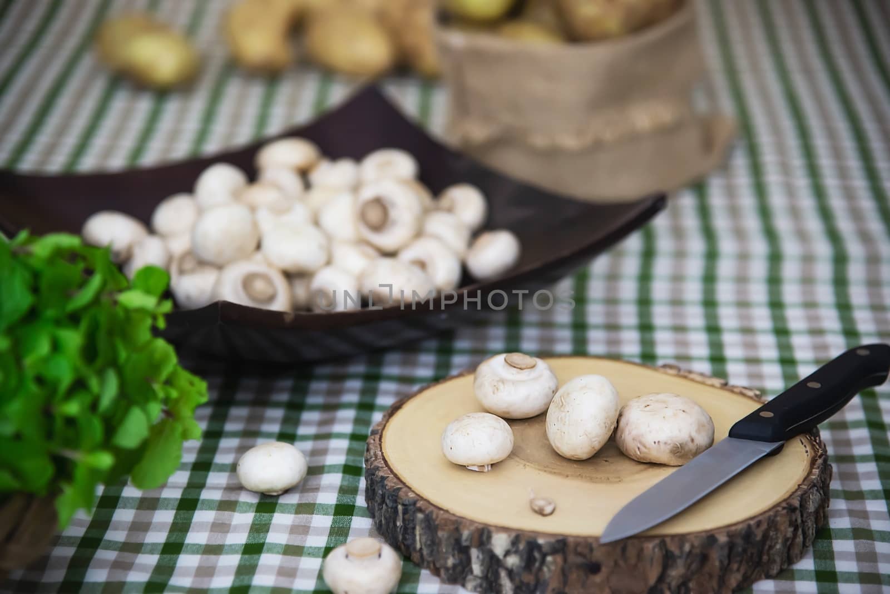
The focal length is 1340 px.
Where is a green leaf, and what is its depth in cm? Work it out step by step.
Location: (159, 456)
Edge pixels: (143, 488), (176, 423)
Size in pixels = sqrt((176 - 143)^2 + (488 - 423)^2) = 73 px
Real size ≈ 3.1 cm
Distance from the camera = focal length * real size / size in pixels = 1340 * 3.1 / 73 = 56.9 cm
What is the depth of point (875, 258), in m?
0.862
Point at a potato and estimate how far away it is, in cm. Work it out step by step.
Location: (350, 41)
Edge pixels: (306, 24), (395, 59)
Size in pixels = sqrt((395 - 306)^2 + (59 - 24)^2) = 96 px
Real size ≈ 8.0 cm
Distance from the camera = focal length * real size / size in pixels = 1340 * 8.0 / 96 = 111.7 cm
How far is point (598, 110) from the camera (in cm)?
89.5
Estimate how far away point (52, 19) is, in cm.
120.9
